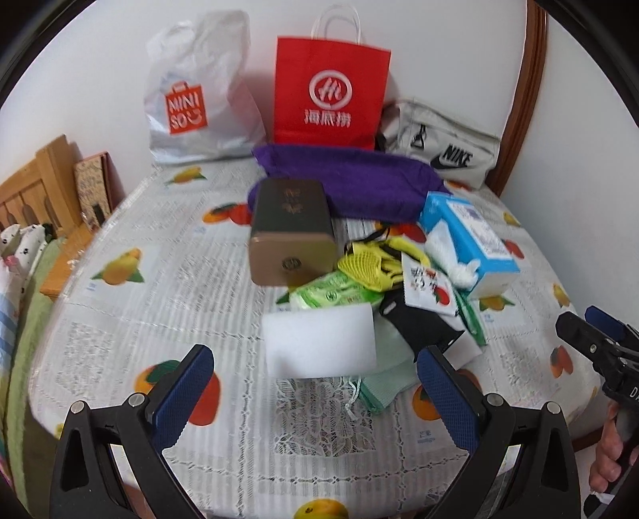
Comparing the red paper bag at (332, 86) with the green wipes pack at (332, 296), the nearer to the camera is the green wipes pack.
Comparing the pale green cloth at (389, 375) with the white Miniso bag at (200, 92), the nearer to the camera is the pale green cloth.
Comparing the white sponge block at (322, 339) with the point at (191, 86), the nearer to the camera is the white sponge block at (322, 339).
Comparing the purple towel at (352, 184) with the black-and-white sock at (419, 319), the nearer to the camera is the black-and-white sock.
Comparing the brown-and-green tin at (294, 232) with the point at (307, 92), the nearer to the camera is the brown-and-green tin at (294, 232).
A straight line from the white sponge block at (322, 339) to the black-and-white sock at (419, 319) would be 9.9 cm long.
